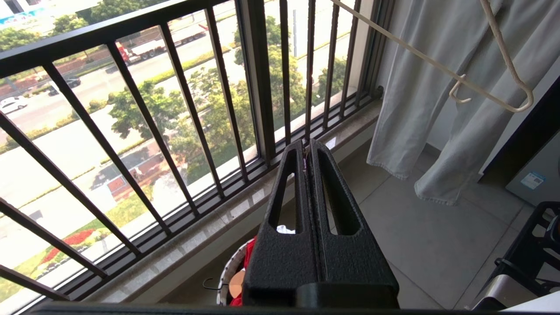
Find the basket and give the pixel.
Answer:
(228,271)

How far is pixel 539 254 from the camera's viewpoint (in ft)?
1.502

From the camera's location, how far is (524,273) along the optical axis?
0.440 m

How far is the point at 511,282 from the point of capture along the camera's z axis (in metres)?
0.427
